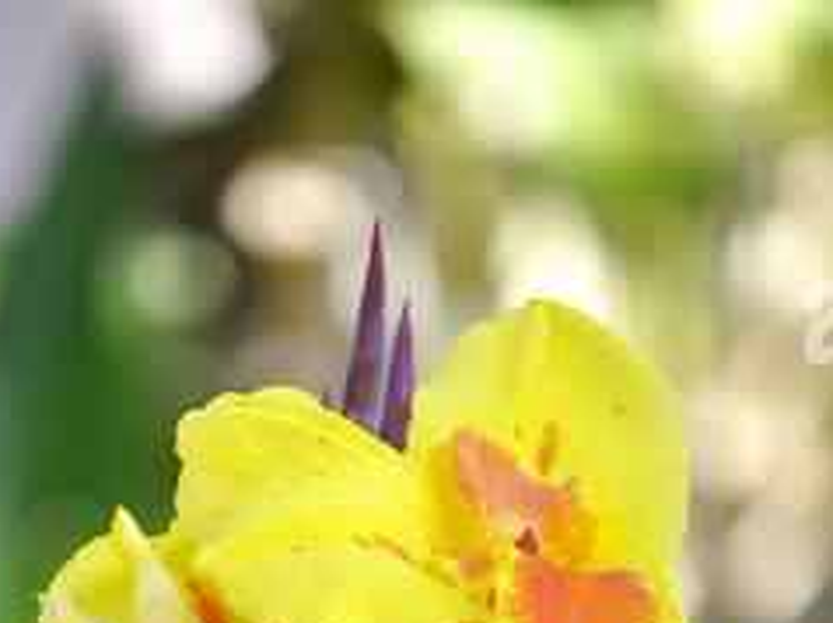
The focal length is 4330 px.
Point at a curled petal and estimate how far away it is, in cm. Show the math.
Location: (568, 425)
Edge pixels: (456, 344), (684, 516)
Size in pixels = √((684 − 456)² + (516 − 344)²) = 286 px
Actual size ≈ 4.8 cm
Distance from the camera = focal length × actual size / size in pixels = 4330 × 4.8 / 286 = 72.7 cm
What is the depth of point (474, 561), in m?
0.715
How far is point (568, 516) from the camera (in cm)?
73.5
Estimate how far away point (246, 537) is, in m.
0.700
